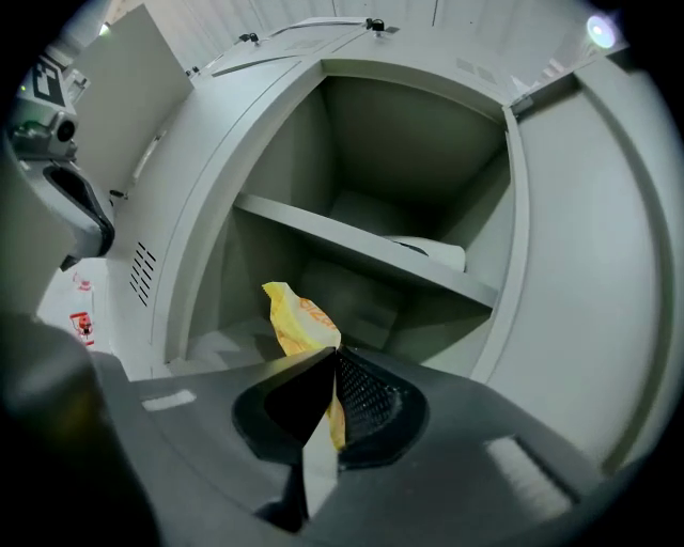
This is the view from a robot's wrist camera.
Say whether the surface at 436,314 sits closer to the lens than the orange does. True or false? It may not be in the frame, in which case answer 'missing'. missing
Camera distance of the surface at 344,285? I need it in centimeters. Digits only. 49.8
Point to a yellow packet, then give the depth in centimeters. It may not be in the frame, in which case answer 'missing'. 290,316, 12.8 cm
